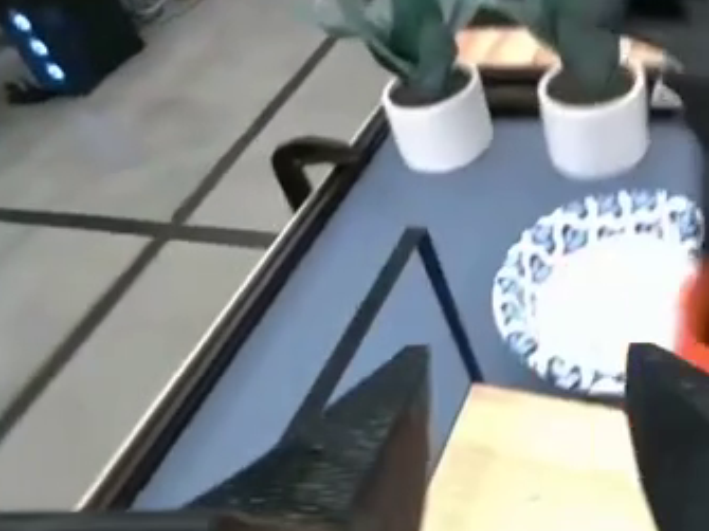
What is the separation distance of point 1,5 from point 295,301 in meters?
2.864

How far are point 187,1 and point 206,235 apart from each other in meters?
2.110

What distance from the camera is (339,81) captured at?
2787mm

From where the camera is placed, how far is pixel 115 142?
113.18 inches

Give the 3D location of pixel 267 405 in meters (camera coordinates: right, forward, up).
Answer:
(-0.065, 0.553, -0.109)

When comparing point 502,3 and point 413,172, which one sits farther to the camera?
point 413,172

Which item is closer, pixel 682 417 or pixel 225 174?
pixel 682 417

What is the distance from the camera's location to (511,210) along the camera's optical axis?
0.626m

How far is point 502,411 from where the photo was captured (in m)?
0.429

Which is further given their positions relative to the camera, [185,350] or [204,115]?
[204,115]

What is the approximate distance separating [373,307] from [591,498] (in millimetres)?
167

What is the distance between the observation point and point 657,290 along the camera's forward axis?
486 mm

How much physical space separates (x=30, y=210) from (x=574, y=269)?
2532mm

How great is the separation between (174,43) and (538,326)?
3367 millimetres

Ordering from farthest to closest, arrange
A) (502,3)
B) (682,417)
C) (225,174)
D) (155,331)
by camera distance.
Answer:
(225,174) > (155,331) > (502,3) > (682,417)

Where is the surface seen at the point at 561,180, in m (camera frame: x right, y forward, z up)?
(0.199, 0.636, 0.081)

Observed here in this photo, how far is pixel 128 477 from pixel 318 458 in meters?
0.508

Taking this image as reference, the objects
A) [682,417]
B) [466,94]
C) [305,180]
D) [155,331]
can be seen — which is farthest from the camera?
[155,331]

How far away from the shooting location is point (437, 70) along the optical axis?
0.641m

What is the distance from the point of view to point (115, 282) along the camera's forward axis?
223.0 cm

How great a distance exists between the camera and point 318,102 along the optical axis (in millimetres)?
2702

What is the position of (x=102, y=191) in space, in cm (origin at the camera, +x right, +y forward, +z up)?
(-88.6, 261.9, 26.7)

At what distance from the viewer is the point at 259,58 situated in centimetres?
311.3
